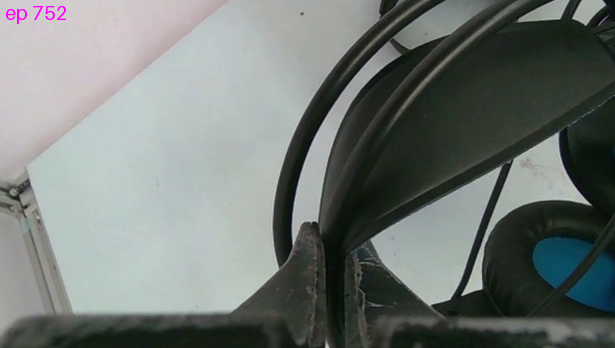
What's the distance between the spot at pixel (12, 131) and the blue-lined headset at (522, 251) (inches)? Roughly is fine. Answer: around 26 in
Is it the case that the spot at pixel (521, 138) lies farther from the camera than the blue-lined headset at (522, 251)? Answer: nope
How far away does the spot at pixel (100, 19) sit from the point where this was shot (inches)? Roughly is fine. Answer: around 23 in
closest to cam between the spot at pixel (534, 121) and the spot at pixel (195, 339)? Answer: the spot at pixel (195, 339)
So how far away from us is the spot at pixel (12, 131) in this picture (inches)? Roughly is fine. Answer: around 26 in
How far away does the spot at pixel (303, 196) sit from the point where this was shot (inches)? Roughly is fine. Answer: around 20 in
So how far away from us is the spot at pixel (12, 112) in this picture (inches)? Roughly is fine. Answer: around 25 in
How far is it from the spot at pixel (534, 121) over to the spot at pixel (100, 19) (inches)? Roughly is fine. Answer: around 24 in
